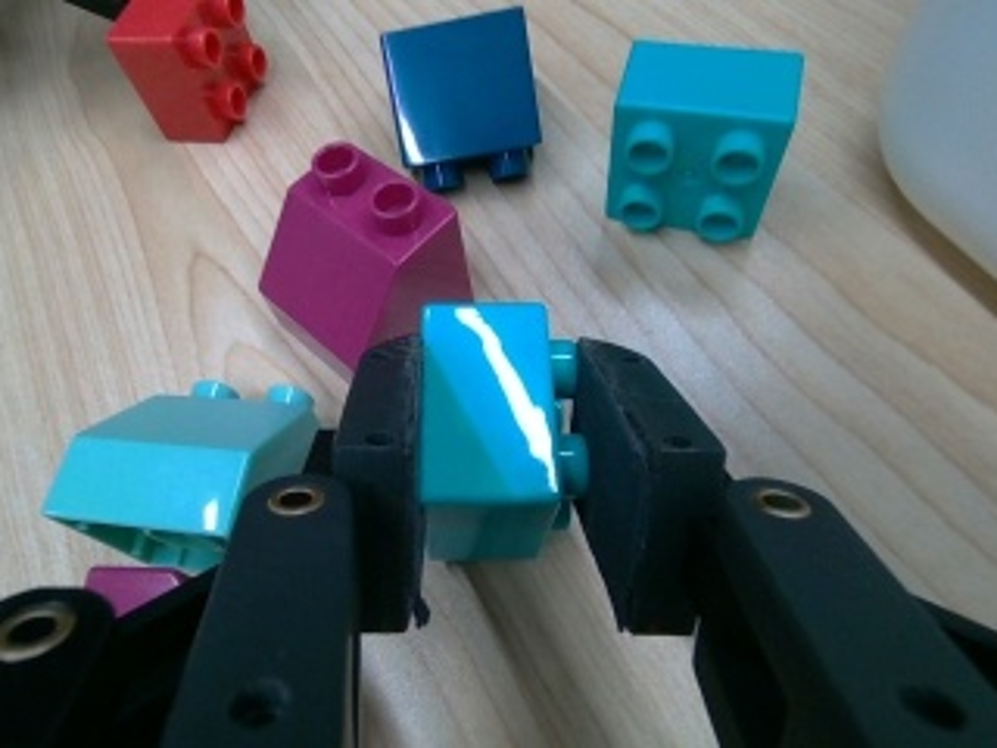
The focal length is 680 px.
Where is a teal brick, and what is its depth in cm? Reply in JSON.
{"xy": [708, 98], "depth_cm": 12.2}
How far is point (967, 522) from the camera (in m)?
0.110
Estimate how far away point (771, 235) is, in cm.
14.3
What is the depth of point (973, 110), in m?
0.110
